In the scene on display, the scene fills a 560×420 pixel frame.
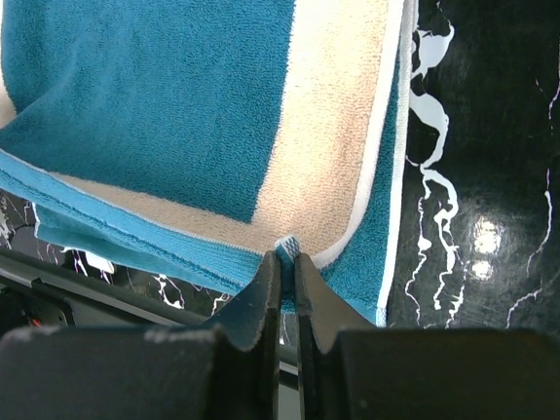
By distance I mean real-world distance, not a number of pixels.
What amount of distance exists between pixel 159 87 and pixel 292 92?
0.092m

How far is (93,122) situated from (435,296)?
25.0cm

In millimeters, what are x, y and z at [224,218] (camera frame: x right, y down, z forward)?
(-33, 5, 232)

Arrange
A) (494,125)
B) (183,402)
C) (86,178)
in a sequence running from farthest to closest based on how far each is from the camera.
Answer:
(86,178), (494,125), (183,402)

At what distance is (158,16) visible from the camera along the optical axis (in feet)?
0.754

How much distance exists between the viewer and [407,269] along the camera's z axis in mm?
214

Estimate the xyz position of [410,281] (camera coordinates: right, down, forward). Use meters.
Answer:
(0.075, 0.041, 0.215)

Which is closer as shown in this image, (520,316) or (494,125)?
(494,125)

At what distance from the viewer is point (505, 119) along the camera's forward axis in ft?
0.545

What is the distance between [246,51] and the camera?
21.0 cm

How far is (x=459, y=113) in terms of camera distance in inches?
6.89

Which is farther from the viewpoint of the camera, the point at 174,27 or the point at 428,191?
the point at 174,27

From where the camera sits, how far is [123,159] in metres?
0.259

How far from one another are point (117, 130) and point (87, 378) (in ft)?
0.840

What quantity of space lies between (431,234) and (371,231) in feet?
0.104

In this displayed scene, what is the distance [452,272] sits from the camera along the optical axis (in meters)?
0.202

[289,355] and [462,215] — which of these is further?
[289,355]

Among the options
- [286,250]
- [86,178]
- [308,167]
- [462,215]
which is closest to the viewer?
[286,250]

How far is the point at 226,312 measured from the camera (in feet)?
0.290

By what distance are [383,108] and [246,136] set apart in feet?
0.261

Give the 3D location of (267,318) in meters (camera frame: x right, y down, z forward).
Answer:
(-0.003, 0.025, 0.089)

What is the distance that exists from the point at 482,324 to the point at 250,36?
201 millimetres

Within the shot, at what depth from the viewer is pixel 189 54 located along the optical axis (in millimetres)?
227
